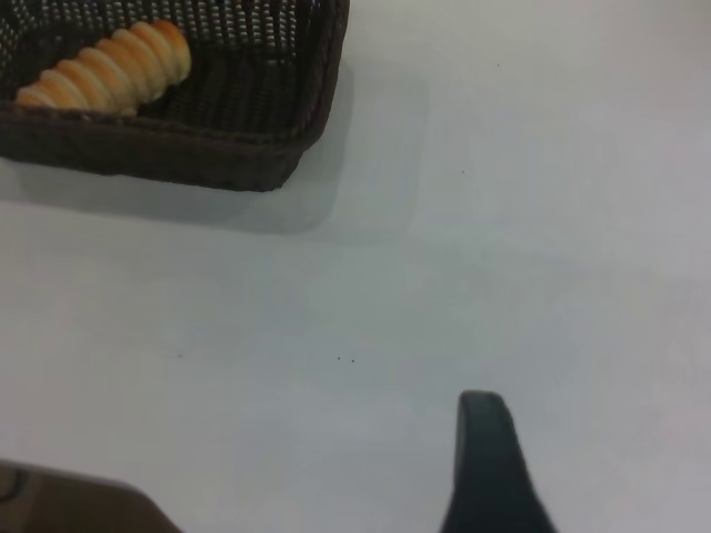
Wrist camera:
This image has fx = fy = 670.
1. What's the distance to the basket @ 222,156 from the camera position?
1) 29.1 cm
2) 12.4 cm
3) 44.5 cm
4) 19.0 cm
3
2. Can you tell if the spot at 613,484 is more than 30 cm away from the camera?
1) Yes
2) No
1
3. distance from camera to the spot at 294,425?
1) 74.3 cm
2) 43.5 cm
2
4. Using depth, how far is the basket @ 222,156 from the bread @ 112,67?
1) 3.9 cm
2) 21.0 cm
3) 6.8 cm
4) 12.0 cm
4
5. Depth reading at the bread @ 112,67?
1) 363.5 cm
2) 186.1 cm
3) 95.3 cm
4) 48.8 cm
4
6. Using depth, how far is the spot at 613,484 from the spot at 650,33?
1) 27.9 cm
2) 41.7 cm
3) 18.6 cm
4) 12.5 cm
2
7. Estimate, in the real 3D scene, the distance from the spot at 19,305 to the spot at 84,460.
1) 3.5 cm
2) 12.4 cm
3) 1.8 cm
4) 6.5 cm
2
